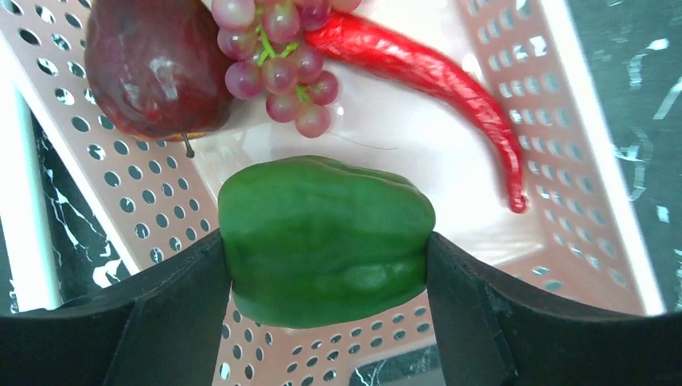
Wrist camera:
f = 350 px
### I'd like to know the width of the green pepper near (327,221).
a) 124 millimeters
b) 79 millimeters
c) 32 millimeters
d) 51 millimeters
b

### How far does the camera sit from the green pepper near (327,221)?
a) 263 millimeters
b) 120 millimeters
b

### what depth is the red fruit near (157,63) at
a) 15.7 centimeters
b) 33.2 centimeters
a

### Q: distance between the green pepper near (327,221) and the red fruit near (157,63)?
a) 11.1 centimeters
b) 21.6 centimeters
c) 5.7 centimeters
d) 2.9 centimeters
a

